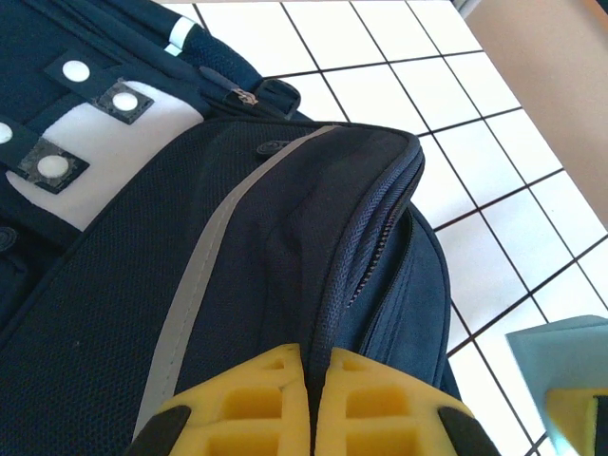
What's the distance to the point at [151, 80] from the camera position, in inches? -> Approximately 10.5in.
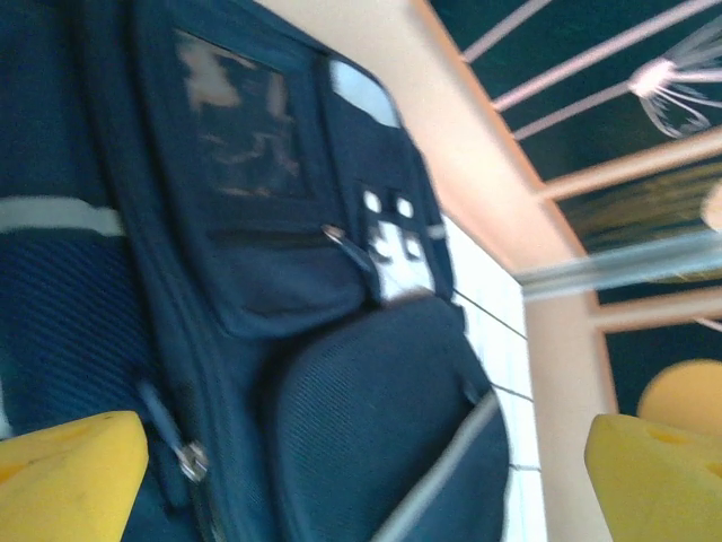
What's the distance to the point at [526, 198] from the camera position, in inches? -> Approximately 23.7in.
